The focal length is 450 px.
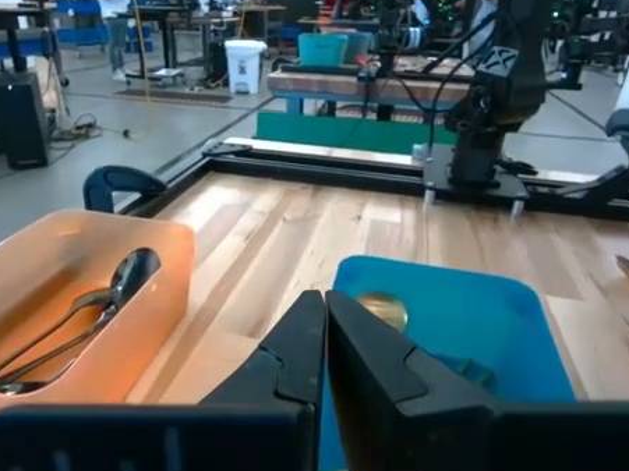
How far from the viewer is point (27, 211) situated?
250.7 centimetres

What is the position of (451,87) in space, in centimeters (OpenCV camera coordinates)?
(46.6, -51.1, 157.8)

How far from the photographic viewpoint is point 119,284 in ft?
1.086

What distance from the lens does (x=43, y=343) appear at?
0.312 metres

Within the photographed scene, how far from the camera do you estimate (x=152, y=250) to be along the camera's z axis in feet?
1.182

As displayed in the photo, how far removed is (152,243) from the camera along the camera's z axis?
36.5cm

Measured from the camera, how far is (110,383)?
25.9 cm

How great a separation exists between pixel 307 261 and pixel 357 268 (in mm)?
132

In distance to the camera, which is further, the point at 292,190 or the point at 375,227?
the point at 292,190

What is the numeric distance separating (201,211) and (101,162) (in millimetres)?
3132

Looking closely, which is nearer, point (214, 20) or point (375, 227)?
point (375, 227)

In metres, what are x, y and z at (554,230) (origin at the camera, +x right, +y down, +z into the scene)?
(0.277, -0.006, 0.541)

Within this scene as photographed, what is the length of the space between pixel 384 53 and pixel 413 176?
3.791 ft

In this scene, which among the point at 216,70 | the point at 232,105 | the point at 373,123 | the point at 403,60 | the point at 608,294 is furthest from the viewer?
the point at 216,70

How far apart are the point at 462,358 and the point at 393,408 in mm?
294

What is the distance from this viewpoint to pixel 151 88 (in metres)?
5.397

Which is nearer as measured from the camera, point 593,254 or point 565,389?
point 565,389

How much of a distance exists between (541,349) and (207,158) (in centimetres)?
52.2

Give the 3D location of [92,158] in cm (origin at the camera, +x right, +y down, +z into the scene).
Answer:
(-169.0, -58.9, 331.8)

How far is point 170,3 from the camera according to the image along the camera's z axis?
193.93 inches

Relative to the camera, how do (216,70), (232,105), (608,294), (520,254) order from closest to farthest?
(608,294), (520,254), (232,105), (216,70)

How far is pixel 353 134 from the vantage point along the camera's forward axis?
1456 millimetres

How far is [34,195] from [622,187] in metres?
3.011
